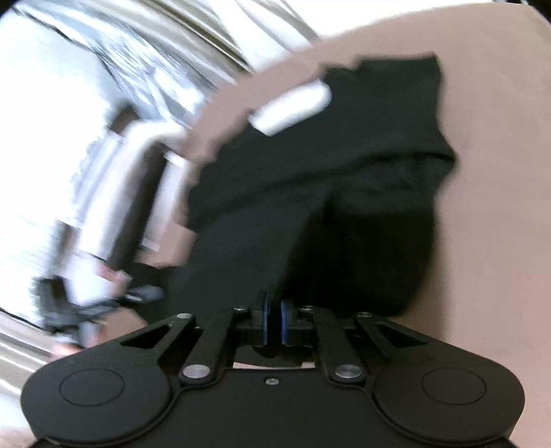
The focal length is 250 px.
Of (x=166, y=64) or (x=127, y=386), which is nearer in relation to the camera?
(x=127, y=386)

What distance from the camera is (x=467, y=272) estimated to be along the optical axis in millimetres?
136

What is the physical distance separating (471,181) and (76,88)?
4.511 feet

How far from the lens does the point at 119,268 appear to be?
57.3 cm

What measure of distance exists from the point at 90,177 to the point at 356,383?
675mm

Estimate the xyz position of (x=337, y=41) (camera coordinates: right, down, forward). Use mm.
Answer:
(123, -376, 366)

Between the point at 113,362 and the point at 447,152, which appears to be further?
the point at 447,152

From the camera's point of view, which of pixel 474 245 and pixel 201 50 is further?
pixel 201 50

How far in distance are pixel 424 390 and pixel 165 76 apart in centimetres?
141.4

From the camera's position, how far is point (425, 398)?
0.140 ft

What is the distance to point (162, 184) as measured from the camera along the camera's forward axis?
0.603m

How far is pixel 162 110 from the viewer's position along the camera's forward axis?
1093 millimetres

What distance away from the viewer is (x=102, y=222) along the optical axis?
0.528m

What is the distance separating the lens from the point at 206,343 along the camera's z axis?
71mm

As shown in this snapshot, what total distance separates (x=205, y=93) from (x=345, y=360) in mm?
1382

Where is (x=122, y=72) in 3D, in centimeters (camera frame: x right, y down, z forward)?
(-76.3, -86.1, 93.2)

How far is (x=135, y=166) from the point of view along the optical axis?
0.556m

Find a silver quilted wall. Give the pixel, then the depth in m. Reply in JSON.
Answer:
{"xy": [172, 51], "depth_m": 0.952}
